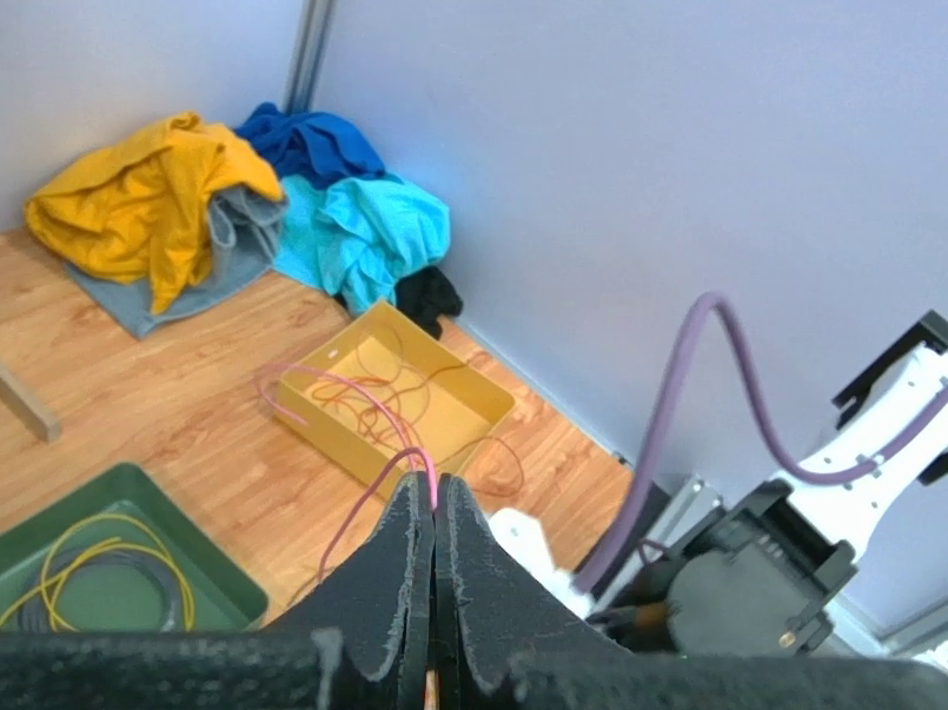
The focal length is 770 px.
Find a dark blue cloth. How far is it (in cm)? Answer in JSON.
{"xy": [311, 145], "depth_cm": 95.7}
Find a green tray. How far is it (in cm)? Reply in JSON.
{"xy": [112, 601], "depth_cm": 62.8}
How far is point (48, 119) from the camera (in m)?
0.793
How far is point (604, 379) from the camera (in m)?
0.974
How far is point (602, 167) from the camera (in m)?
0.849
